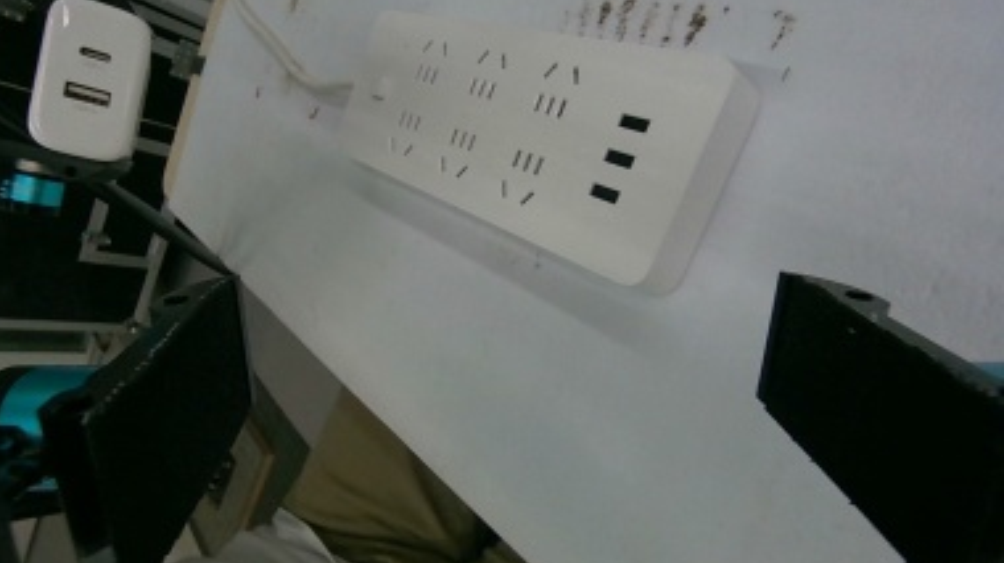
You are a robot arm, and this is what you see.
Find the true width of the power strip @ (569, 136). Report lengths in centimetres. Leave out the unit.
8.4
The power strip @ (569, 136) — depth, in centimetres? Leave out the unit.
23.4
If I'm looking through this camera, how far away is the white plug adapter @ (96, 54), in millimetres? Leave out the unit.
173
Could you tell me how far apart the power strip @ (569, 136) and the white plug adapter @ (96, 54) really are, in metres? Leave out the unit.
0.168
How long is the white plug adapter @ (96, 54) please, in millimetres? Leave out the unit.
45
